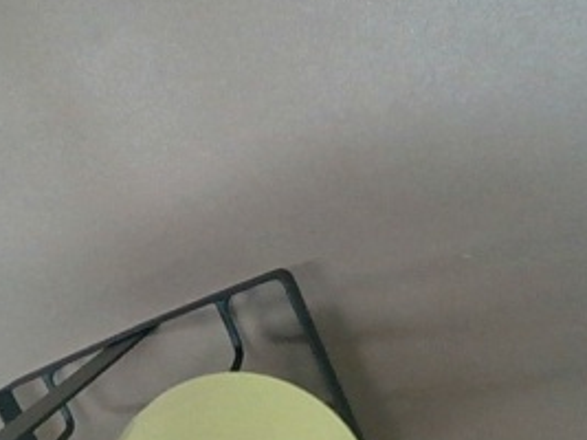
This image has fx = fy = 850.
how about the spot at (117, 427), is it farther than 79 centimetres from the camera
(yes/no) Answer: No
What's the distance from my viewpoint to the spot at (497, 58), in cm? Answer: 29.3
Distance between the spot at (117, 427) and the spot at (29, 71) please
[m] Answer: 0.141
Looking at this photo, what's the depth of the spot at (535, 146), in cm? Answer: 29.5
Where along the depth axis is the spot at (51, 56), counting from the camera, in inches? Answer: 12.5
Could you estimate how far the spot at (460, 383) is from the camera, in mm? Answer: 311
